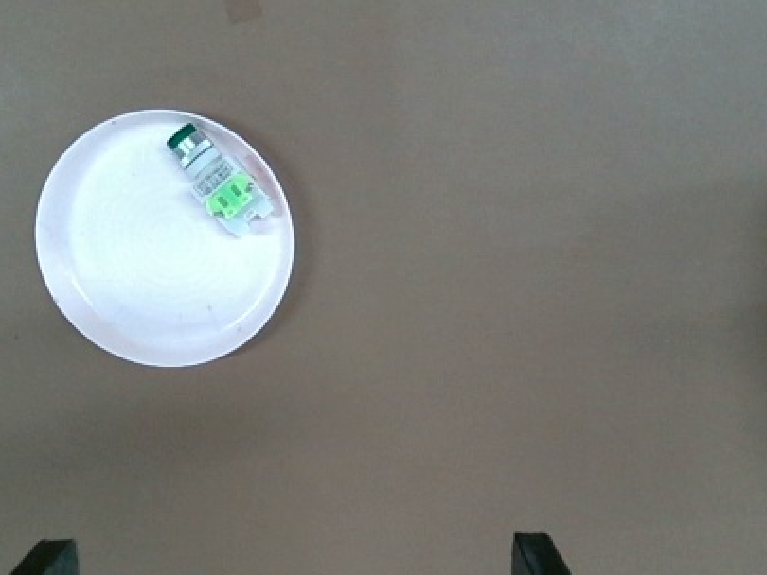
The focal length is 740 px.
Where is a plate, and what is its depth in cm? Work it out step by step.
Pixel: (144, 275)
Edges: (36, 238), (292, 238)
Size in the image = 292 - 36 = 256 px
True size ≈ 18.5 cm
Distance = focal length * true size / size in the image = 740 * 18.5 / 256 = 53.5 cm
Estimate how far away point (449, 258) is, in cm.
53.7
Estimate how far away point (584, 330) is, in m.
0.544
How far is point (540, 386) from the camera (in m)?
0.553
